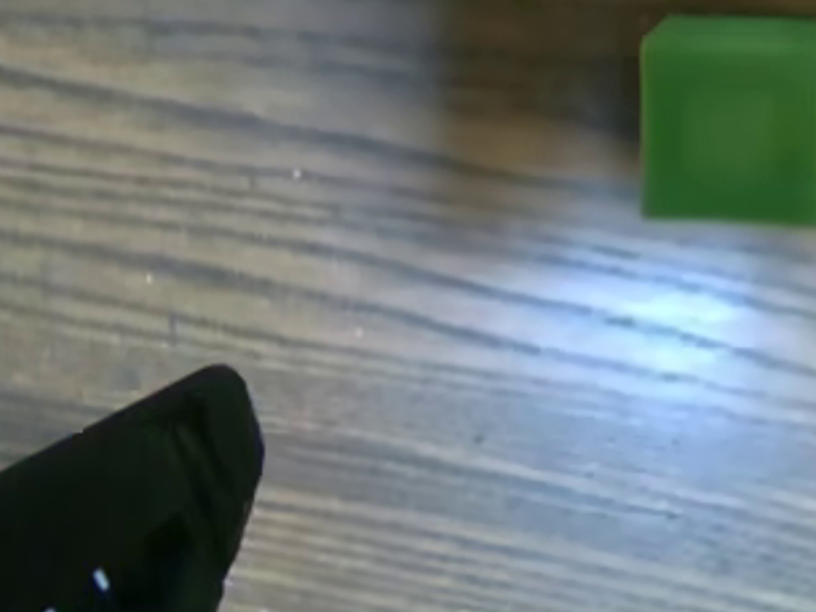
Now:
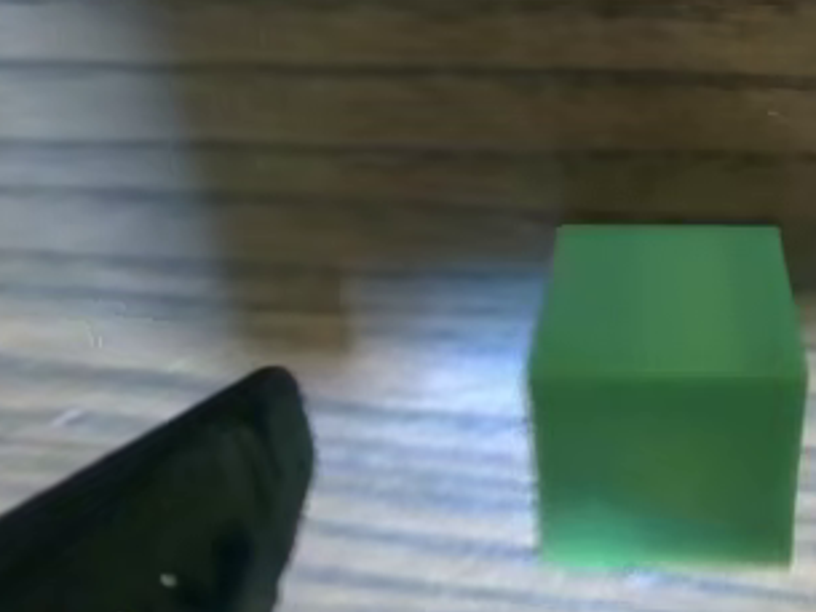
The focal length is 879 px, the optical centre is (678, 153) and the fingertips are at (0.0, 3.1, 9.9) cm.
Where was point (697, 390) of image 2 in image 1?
[758, 63]
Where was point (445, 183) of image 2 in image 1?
out of view
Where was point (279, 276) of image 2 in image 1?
[466, 54]
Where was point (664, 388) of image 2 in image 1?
[736, 63]
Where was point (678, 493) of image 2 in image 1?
[744, 158]
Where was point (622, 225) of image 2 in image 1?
[707, 13]
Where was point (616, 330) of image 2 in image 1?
[704, 37]
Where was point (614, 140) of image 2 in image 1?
out of view
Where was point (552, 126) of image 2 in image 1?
out of view
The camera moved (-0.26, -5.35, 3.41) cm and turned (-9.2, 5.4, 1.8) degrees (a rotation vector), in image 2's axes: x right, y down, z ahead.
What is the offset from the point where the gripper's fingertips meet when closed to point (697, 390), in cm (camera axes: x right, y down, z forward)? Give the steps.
Same point in image 1: (758, 63)
Lens distortion: small
Corrected for the turn = (758, 63) rotated by (9.2, -5.4, -1.8) degrees = (671, -84)
Disparity in y = -84 - 390 = -474 px
Pixels from centre = -84 - 153 = -237 px
Depth = (focal length × move down - pixels from centre × move ahead) / disparity = (879 × (-5.35) - (-237) × 3.41) / (-474) = (-4702.65 - (-808.17)) / (-474) = -3894.48 / (-474) = 8.2 cm
Right of the camera = (x - centre x) × depth / focal length = (697 - 678) × 8.2 / 879 = 0.2 cm
Down from the camera = (y - centre y) × depth / focal length = (390 - 153) × 8.2 / 879 = 2.2 cm
Offset = (right, down, depth) - fingertips = (0.2, 2.2, 8.2) - (0.0, 3.1, 9.9) = (0.2, -0.9, -1.7) cm
Between the fingers? maybe
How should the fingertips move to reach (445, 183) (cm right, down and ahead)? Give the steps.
Same point in image 1: out of view, so can't triangulate
Depth by eye ≈ 10.1 cm
Right of the camera = (x - centre x) × depth / focal length = (445 - 678) × 10.1 / 879 = -2.7 cm
Down from the camera = (y - centre y) × depth / focal length = (183 - 153) × 10.1 / 879 = 0.3 cm
Offset = (right, down, depth) - fingertips = (-2.7, 0.3, 10.1) - (0.0, 3.1, 9.9) = (-2.7, -2.8, 0.2) cm
Between the fingers? no
